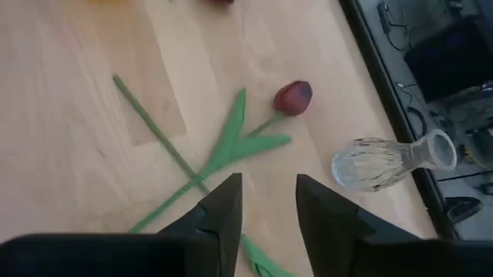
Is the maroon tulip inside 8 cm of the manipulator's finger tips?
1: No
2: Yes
1: No
